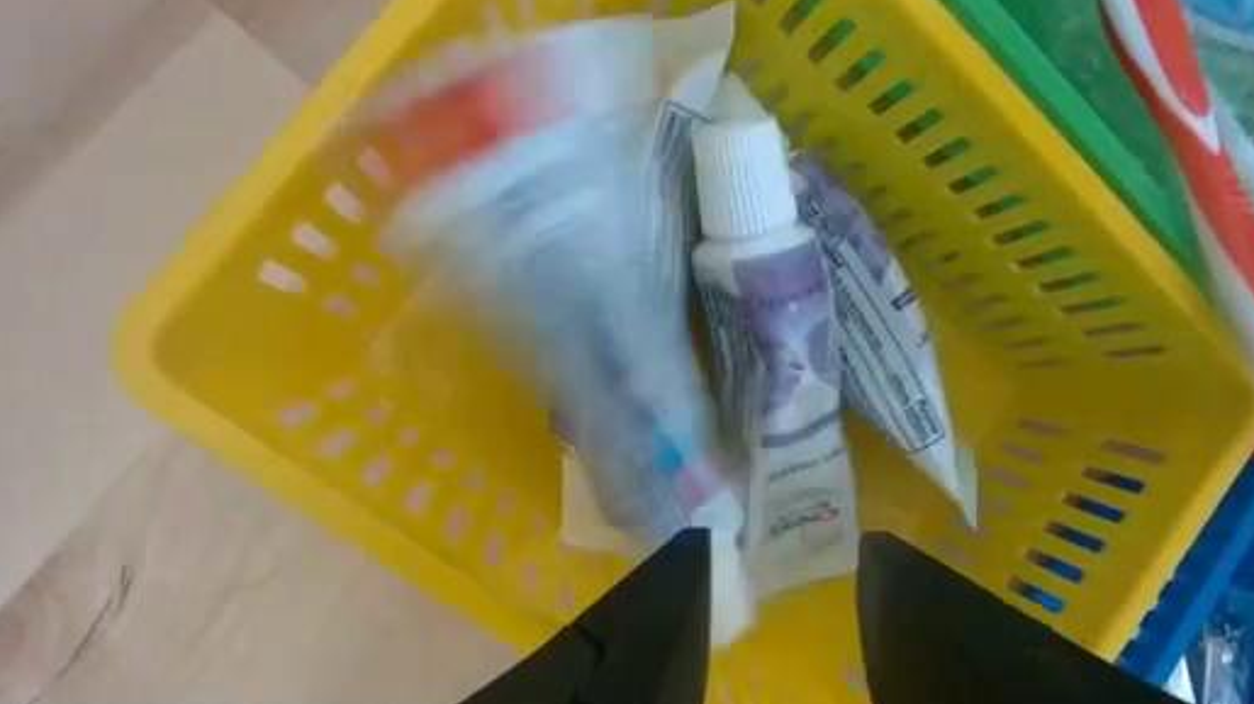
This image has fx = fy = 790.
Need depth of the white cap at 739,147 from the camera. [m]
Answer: I'd estimate 0.133 metres.
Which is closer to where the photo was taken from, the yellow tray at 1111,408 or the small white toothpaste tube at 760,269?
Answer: Looks like the small white toothpaste tube.
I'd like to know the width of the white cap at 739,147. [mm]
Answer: Around 16 millimetres across.
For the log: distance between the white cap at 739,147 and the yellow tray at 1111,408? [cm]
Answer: I get 9.8 centimetres.
